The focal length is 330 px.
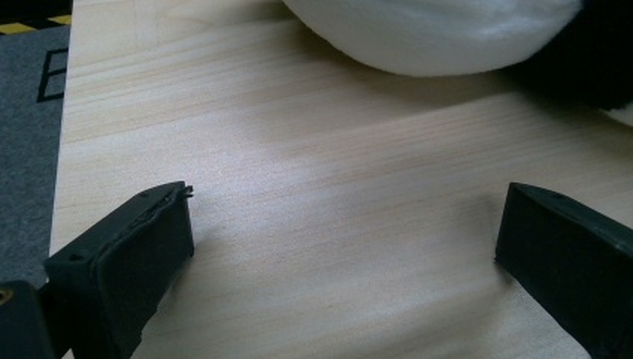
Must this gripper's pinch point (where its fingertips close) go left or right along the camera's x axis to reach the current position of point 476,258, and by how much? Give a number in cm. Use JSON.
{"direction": "right", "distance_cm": 3.9}

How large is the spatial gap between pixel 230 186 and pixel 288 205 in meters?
0.021

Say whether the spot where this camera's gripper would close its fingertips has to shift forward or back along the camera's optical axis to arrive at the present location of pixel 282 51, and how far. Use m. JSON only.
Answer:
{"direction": "forward", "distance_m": 0.022}

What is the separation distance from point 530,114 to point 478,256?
2.46 inches

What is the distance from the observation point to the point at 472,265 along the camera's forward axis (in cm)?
9.7

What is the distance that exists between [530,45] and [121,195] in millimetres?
129

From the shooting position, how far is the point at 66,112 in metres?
0.121

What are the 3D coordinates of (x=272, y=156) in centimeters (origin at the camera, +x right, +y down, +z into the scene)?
(-1.5, -0.8, 11.3)

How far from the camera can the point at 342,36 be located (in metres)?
0.095

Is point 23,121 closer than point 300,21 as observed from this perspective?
No

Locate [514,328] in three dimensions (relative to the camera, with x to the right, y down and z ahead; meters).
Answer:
(0.055, 0.041, 0.089)

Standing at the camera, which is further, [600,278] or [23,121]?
[23,121]

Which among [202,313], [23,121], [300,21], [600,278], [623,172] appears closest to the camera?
[600,278]

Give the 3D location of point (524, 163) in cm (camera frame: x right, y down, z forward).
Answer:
(7.3, -0.6, 11.3)

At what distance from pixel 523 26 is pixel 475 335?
80mm

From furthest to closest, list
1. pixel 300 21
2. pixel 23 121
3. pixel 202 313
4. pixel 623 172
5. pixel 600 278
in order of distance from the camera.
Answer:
pixel 23 121
pixel 300 21
pixel 623 172
pixel 202 313
pixel 600 278

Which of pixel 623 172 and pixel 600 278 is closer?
pixel 600 278

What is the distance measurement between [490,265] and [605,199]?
48mm

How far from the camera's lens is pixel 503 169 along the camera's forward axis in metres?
0.111

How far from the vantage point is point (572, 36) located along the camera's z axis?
0.299 ft

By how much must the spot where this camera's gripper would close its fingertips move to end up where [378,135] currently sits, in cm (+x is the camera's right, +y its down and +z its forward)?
(1.3, -2.3, 0.4)

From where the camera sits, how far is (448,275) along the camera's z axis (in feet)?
0.313

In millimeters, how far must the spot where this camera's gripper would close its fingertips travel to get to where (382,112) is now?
37

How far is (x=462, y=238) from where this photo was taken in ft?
0.330

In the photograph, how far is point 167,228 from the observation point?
0.249ft

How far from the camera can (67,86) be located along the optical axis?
0.417 feet
